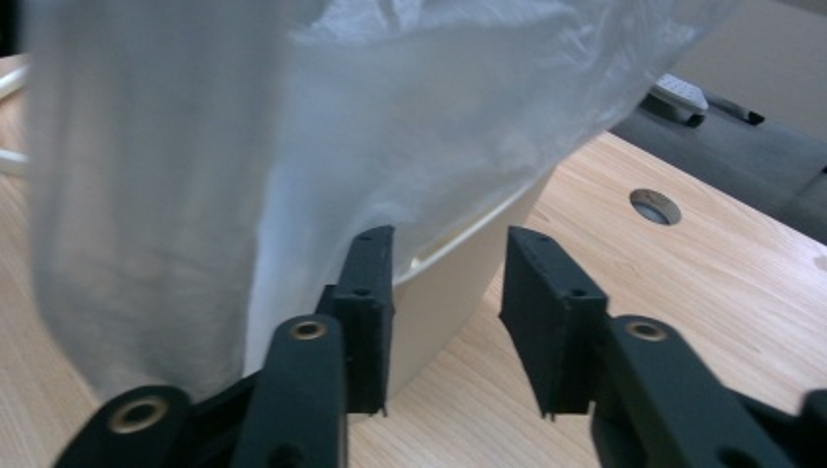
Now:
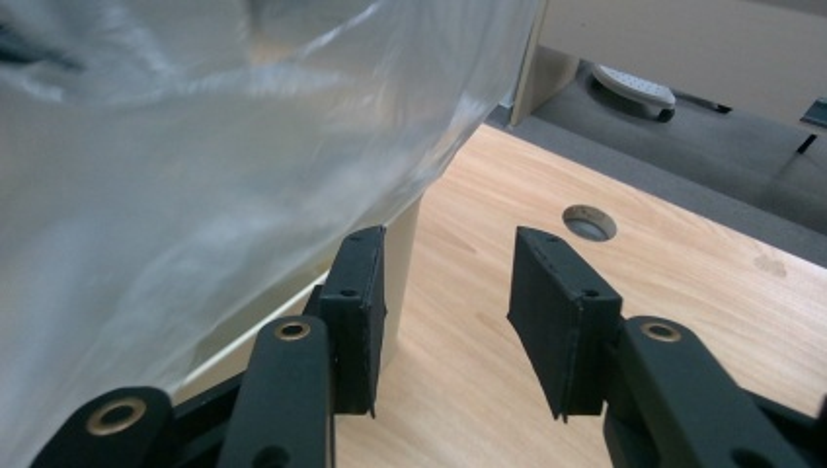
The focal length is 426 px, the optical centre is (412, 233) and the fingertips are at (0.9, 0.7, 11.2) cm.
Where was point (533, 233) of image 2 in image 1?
[784, 137]
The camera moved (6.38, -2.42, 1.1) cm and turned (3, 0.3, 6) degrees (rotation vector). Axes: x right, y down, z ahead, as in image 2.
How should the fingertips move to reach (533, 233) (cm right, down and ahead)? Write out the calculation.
Same point in image 1: (784, 137)
Lens distortion: small
Corrected for the turn = (784, 137) rotated by (-3, -0.3, -6) degrees = (765, 123)
Shift in x = 765 - 533 = 232 px
Pixels from centre = 765 - 412 = 353 px
Depth = (focal length × move right - pixels from centre × move ahead) / shift = (426 × 6.38 - 353 × 1.1) / 232 = (2717.88 - 388.3) / 232 = 2329.58 / 232 = 10.0 cm
Right of the camera = (x - centre x) × depth / focal length = (533 - 412) × 10.0 / 426 = 2.8 cm
Down from the camera = (y - centre y) × depth / focal length = (233 - 233) × 10.0 / 426 = 0.0 cm
Offset = (right, down, depth) - fingertips = (2.8, 0.0, 10.0) - (0.9, 0.7, 11.2) = (1.9, -0.7, -1.2) cm
Between the fingers? maybe
